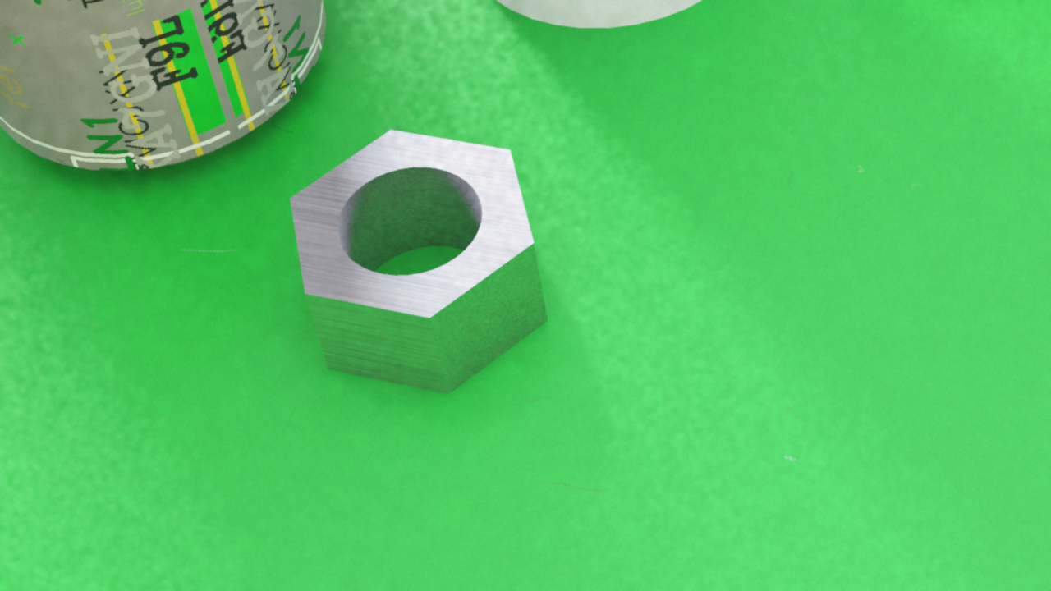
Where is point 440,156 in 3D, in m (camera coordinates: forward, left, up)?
(0.385, 0.015, 0.024)

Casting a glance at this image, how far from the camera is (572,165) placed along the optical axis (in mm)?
409

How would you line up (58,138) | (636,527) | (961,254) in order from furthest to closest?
(58,138), (961,254), (636,527)

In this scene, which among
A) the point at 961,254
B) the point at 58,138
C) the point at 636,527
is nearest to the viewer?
the point at 636,527

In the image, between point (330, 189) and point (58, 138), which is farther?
point (58, 138)

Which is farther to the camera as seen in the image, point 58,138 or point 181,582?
point 58,138

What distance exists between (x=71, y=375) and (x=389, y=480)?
0.208 ft

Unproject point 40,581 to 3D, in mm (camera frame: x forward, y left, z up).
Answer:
(363, 78, -46)

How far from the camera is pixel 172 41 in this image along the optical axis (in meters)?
0.393

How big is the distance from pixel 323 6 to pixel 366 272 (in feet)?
0.277

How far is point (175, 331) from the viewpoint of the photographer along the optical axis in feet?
1.293

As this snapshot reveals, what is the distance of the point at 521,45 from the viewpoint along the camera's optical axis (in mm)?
431

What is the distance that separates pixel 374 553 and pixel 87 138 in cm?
10.2

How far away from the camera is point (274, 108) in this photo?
1.370 ft

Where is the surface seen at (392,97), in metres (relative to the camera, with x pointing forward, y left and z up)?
(0.426, 0.025, 0.038)

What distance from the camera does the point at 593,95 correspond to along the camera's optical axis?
1.377 ft

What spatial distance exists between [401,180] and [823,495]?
0.299 feet

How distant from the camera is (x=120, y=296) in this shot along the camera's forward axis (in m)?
0.401

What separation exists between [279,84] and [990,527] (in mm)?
155

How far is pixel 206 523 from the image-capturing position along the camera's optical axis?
366 mm

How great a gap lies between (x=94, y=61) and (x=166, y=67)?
13 millimetres

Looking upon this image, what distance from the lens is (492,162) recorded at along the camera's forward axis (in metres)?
0.383

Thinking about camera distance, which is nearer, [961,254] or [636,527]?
[636,527]
